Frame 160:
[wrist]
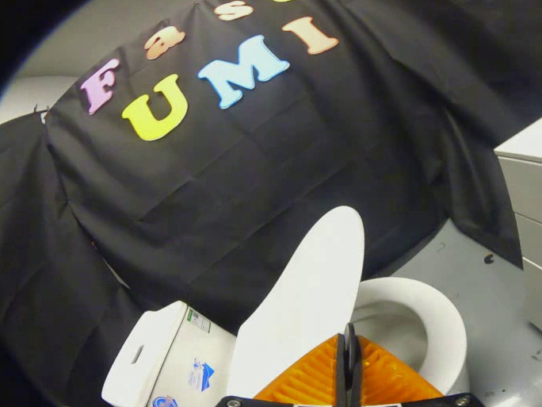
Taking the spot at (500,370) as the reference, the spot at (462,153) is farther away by 56.1 cm.
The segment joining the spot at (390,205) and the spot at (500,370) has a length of 94.4 cm.
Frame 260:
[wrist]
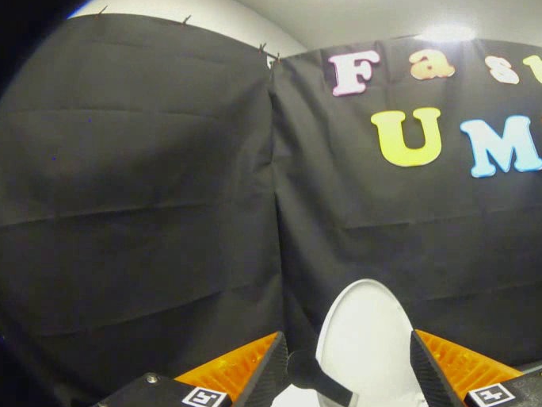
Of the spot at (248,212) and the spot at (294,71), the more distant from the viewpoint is the spot at (294,71).
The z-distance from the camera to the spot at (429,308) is 89.6 cm.
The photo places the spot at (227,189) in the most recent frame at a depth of 108.4 cm.
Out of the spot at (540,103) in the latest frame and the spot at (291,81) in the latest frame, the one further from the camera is the spot at (291,81) in the latest frame.
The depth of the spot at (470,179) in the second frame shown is 88.0 cm.
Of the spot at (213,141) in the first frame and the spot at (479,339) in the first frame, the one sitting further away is the spot at (213,141) in the first frame.
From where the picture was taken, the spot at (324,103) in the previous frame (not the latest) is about 107.8 cm away.
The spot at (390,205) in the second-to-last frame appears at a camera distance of 112.8 cm.
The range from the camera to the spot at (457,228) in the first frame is 87.5 cm.
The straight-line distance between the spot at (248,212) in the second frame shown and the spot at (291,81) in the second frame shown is 91.7 cm.
